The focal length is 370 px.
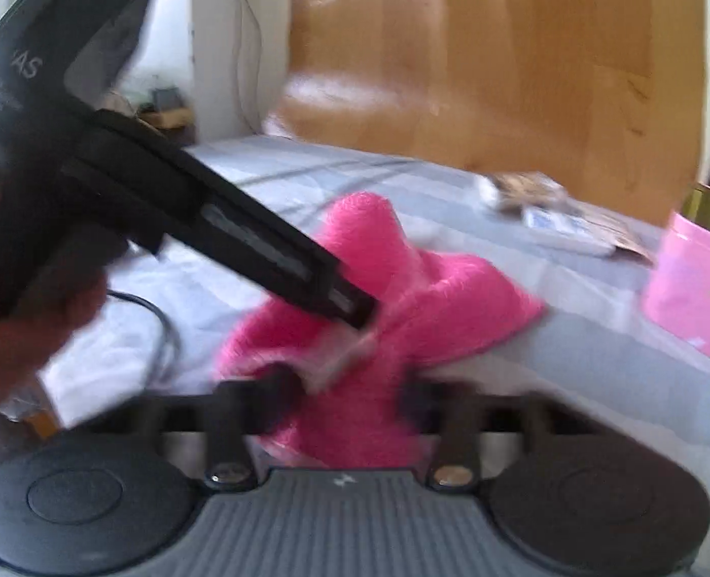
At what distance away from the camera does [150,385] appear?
17.7cm

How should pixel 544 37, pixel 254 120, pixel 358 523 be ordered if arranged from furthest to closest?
pixel 254 120 → pixel 544 37 → pixel 358 523

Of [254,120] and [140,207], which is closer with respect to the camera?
[140,207]

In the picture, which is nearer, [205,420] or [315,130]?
[205,420]

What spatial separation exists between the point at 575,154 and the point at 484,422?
1.735 ft

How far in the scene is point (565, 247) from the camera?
0.285 metres

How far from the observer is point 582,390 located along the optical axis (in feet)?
0.519

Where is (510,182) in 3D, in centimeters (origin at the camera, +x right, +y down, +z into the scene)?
(15.6, -10.4, 34.1)

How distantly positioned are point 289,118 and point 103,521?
783mm

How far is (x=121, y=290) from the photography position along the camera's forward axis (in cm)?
25.5

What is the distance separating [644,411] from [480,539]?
0.167 meters

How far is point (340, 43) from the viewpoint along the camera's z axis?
0.598 metres

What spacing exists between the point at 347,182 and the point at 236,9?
0.605m

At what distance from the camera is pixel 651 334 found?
185mm

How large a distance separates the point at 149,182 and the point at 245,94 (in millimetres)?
821

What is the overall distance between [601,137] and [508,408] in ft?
1.718

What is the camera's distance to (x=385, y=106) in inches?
23.66

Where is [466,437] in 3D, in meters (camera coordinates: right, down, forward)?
(0.023, 0.031, 0.070)

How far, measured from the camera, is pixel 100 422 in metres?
0.063

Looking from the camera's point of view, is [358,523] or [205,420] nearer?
[358,523]

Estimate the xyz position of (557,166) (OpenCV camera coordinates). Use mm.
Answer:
(303, -178, 477)

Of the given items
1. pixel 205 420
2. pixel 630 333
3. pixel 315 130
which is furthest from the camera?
pixel 315 130

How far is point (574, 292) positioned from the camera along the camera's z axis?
228 mm
